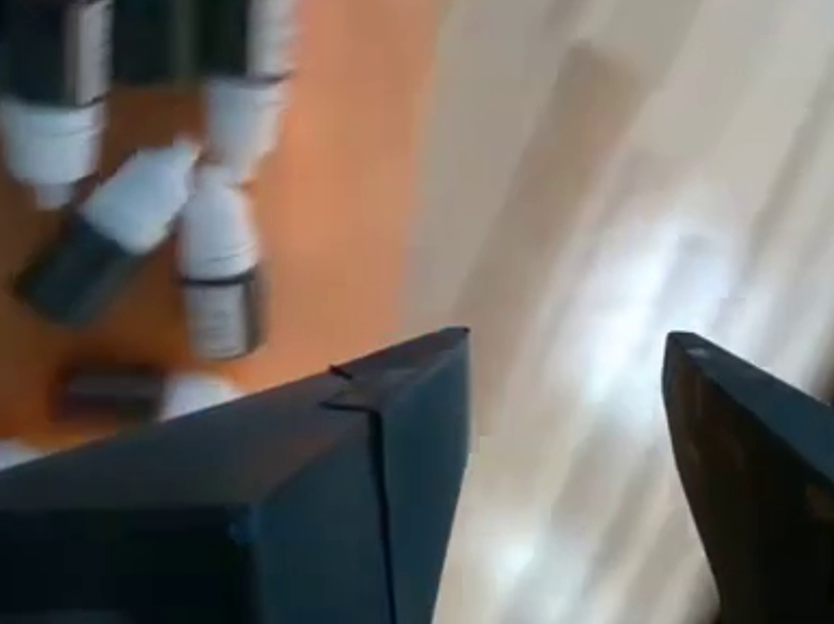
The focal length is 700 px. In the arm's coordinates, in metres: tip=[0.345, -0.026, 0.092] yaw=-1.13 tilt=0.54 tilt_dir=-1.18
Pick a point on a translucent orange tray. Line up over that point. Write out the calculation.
Translucent orange tray: pixel (346, 106)
Going straight down, the gripper lands at: (351, 179)
Gap right in the picture ≈ 0.000 m
Gap up in the picture ≈ 0.020 m
Picture right, in the arm's axes = (cos(yaw), sin(yaw)) = (cos(-1.13), sin(-1.13)) = (0.427, -0.904)
Picture up, in the arm's axes = (-sin(yaw), cos(yaw)) = (0.904, 0.427)
Move = gap right × picture right + gap up × picture up = 0.000 × (0.427, -0.904) + 0.020 × (0.904, 0.427) = (0.018, 0.009) m
Target = tip + move = (0.345, -0.026) + (0.018, 0.009) = (0.363, -0.017) m
Length of the move = √(0.018² + 0.009²) = 0.02012 m
Lined up before the move (within 0.02 m)? 0.02012 ≥ 0.02, so no
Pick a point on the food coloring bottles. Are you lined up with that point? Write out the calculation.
Food coloring bottles: pixel (150, 31)
Going straight down, the gripper lands at: (351, 179)
Gap right in the picture ≈ -0.045 m
Gap up in the picture ≈ 0.043 m
Picture right, in the arm's axes = (cos(yaw), sin(yaw)) = (cos(-1.13), sin(-1.13)) = (0.427, -0.904)
Picture up, in the arm's axes = (-sin(yaw), cos(yaw)) = (0.904, 0.427)
Move = gap right × picture right + gap up × picture up = -0.045 × (0.427, -0.904) + 0.043 × (0.904, 0.427) = (0.020, 0.059) m
Target = tip + move = (0.345, -0.026) + (0.020, 0.059) = (0.365, 0.033) m
Length of the move = √(0.020² + 0.059²) = 0.062 m
Lined up (within 0.02 m)? 0.062 ≥ 0.02, so no
